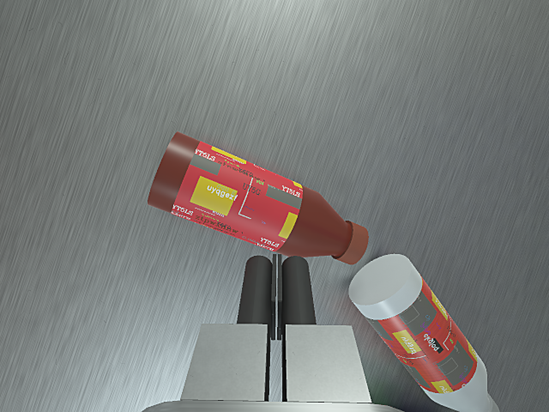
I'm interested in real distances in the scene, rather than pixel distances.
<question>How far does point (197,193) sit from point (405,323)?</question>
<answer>7 in</answer>
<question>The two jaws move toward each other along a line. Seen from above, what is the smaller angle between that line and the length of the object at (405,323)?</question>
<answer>51 degrees</answer>
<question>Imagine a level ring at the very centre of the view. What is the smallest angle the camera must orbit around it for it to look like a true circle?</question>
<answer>14 degrees</answer>
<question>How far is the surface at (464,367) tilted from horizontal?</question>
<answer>11 degrees</answer>
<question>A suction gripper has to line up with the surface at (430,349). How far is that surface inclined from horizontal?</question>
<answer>16 degrees</answer>
